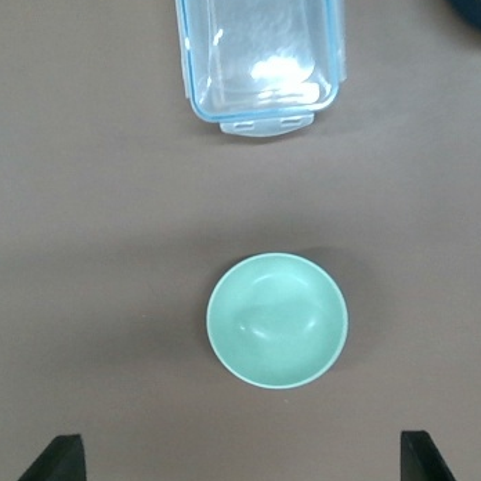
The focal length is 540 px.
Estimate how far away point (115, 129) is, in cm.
54.1
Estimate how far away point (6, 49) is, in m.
0.532
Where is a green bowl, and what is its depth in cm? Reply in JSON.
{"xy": [275, 322], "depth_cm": 55.6}
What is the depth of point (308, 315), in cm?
55.3
